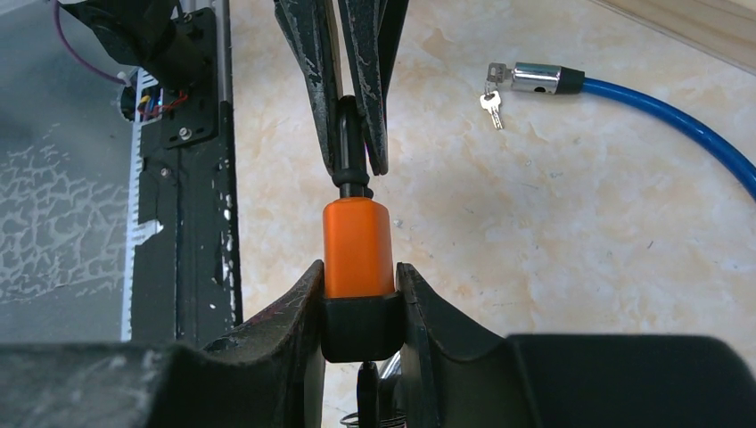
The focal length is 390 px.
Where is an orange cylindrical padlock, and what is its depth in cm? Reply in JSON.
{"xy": [357, 244], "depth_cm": 10.0}
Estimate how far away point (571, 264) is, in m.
0.313
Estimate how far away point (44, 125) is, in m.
0.515
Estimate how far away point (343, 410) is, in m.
0.321
